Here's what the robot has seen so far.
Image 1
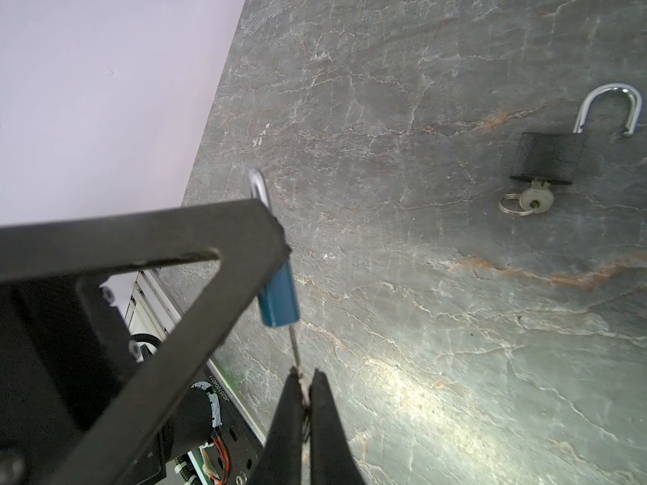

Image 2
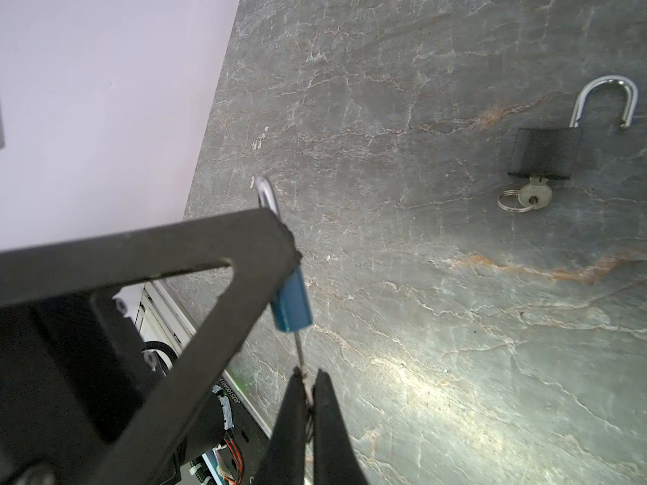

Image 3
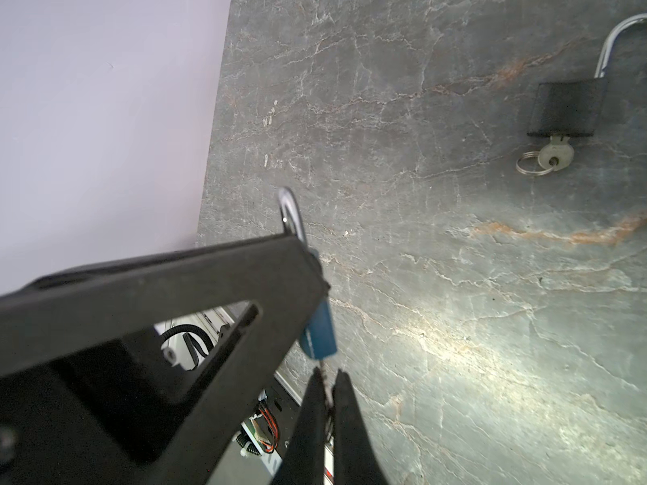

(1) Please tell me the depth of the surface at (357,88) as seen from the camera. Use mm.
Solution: about 262 millimeters
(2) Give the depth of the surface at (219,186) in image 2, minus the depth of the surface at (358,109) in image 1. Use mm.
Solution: 138 millimeters
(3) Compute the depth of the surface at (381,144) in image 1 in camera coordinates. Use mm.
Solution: about 259 millimeters
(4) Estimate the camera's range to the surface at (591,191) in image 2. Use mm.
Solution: about 174 millimeters
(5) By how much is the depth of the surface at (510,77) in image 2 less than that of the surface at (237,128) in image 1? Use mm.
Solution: 195 millimeters
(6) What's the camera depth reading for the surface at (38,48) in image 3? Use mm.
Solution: about 336 millimeters
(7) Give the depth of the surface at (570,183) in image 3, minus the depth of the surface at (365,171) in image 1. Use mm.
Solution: -102 millimeters
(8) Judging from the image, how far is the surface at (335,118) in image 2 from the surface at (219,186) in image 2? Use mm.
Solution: about 218 millimeters
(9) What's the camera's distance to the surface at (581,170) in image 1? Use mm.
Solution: about 180 millimeters
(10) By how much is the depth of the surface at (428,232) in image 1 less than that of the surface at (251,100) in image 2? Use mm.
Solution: 156 millimeters
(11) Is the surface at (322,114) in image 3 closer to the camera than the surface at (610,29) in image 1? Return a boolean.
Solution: false
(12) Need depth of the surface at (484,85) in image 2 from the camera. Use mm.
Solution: about 211 millimeters
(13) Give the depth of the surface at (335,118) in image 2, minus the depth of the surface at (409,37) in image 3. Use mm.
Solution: 66 millimeters
